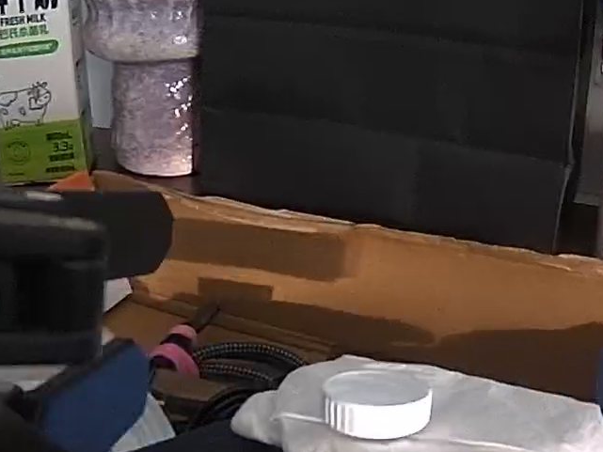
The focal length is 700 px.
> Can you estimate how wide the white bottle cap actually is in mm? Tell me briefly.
I'd put it at 29 millimeters.
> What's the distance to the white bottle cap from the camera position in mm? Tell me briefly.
I'd estimate 180 millimeters.
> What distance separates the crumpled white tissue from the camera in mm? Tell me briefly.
Close to 172 millimeters.
